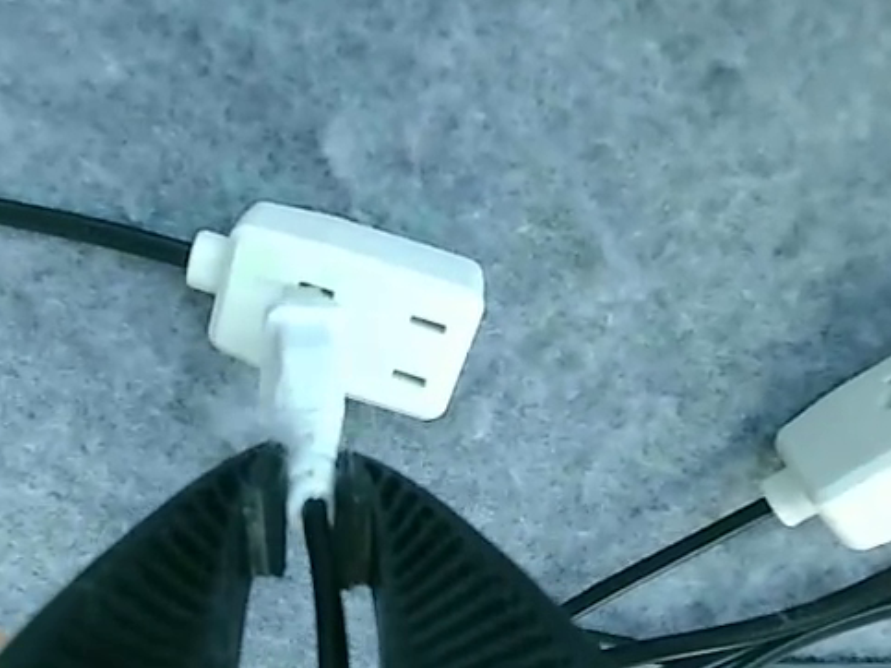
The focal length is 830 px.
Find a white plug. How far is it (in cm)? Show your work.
Location: (408, 296)
Edge pixels: (190, 259), (470, 347)
Apparent span = sqrt((470 - 190)**2 + (347 - 259)**2) = 294 px
Real span ~ 5.5 cm
Distance = focal length * real span / apparent span = 830 * 5.5 / 294 = 15.5 cm
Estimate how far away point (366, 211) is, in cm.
15.9
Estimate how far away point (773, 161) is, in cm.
15.5
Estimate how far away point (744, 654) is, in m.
0.203
